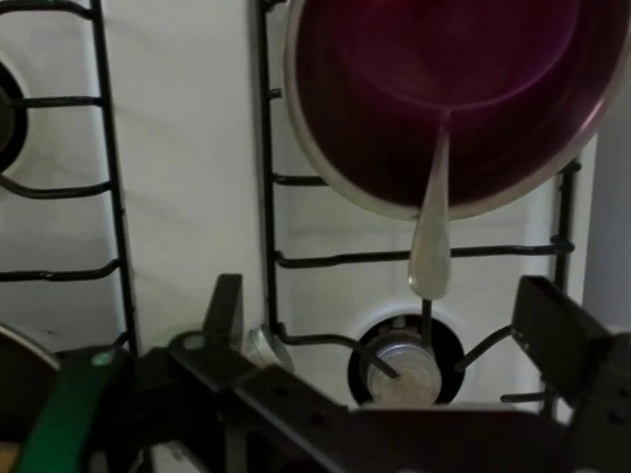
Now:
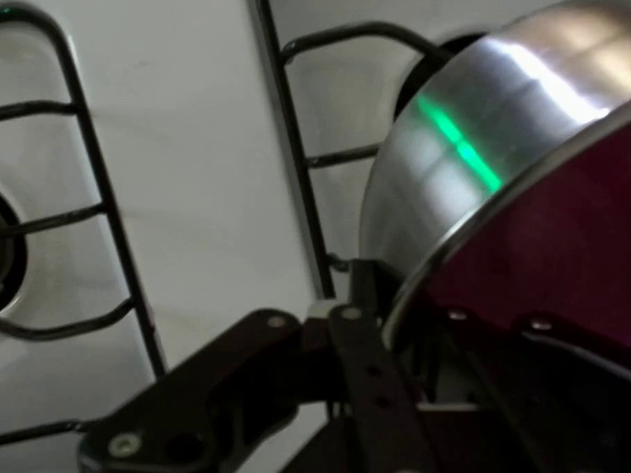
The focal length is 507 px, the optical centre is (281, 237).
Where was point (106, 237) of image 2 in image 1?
[97, 129]
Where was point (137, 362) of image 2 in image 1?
[105, 244]
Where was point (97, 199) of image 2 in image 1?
[96, 94]
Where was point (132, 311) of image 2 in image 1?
[108, 192]
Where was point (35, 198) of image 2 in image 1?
[42, 85]
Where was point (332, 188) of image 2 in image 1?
[288, 123]
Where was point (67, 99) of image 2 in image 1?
[87, 4]
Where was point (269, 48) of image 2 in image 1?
out of view
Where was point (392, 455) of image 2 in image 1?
on the gripper
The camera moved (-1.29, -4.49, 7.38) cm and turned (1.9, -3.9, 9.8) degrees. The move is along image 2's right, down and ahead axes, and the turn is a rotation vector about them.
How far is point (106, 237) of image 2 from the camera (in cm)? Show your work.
Same point in image 1: (97, 129)
Lens distortion: small
Without the rotation = (97, 129) rotated by (-1.9, 3.9, -9.8) degrees = (122, 178)
Shift in y = 178 - 237 = -59 px
Pixels from centre = 178 - 237 = -59 px
Depth = (focal length * move down - pixels from centre * move ahead) / shift = (507 * (-4.49) - (-59) * 7.38) / (-59) = (-2276.43 - (-435.42)) / (-59) = -1841.01 / (-59) = 31.2 cm
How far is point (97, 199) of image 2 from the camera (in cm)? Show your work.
Same point in image 1: (96, 94)
Lens distortion: small
Without the rotation = (96, 94) rotated by (-1.9, 3.9, -9.8) degrees = (116, 145)
Shift in y = 145 - 199 = -54 px
Pixels from centre = 145 - 237 = -92 px
Depth = (focal length * move down - pixels from centre * move ahead) / shift = (507 * (-4.49) - (-92) * 7.38) / (-54) = (-2276.43 - (-678.96)) / (-54) = -1597.47 / (-54) = 29.6 cm
